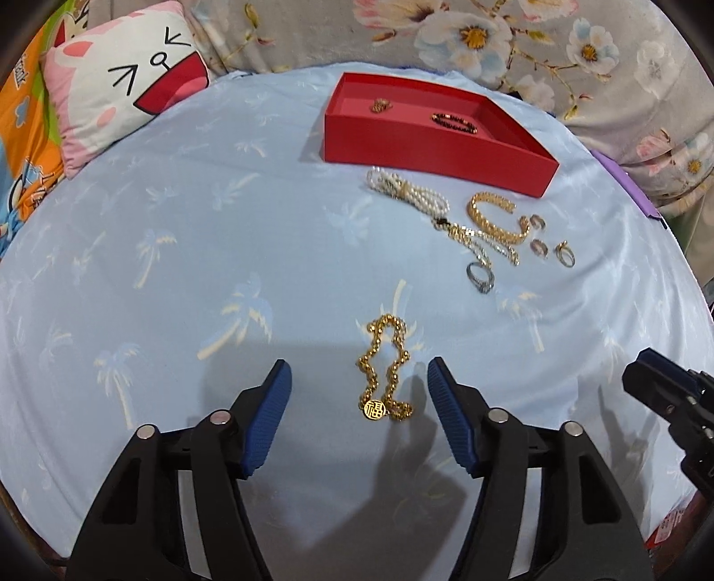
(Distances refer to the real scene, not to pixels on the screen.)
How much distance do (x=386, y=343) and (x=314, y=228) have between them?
0.303 ft

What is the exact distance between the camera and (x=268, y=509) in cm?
8.7

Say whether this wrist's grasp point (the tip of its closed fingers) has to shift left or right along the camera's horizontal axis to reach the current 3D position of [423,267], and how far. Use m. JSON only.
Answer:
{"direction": "right", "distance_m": 0.042}

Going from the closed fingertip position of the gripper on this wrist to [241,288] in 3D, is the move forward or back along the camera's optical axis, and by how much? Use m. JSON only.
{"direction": "forward", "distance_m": 0.019}

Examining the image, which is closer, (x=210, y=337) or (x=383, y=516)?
(x=383, y=516)

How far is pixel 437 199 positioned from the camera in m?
0.207

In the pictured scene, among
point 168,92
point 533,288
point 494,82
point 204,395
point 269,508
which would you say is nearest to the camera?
point 269,508

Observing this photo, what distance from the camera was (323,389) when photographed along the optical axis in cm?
12.2

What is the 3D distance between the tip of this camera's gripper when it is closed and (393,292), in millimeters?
48

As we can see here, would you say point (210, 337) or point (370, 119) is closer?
point (210, 337)

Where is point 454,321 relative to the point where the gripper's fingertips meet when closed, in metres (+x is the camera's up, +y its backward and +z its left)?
(0.017, -0.019, -0.055)

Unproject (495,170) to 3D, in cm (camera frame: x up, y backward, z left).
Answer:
(11.7, -22.7, -13.5)

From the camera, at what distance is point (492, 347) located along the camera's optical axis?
0.141 meters

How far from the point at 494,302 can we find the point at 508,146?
15.7 centimetres

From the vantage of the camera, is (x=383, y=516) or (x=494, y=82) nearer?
(x=383, y=516)

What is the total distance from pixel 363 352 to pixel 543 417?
0.362 ft

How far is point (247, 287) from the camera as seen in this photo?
15.1 cm

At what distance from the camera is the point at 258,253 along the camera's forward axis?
165mm

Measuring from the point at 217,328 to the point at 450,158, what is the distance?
23.3cm

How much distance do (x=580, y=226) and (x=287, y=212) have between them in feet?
1.026

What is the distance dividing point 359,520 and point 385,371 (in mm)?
74

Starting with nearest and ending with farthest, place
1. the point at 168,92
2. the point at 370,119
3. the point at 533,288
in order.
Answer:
the point at 533,288 → the point at 370,119 → the point at 168,92

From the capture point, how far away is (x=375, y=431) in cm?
11.3

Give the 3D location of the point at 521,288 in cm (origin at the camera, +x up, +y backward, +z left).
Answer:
(0.1, -16.8, -11.5)

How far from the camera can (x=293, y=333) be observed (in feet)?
0.452

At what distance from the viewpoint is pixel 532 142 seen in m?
0.247

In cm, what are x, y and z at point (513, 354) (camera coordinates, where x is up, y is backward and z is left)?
(-3.7, -13.9, -9.1)
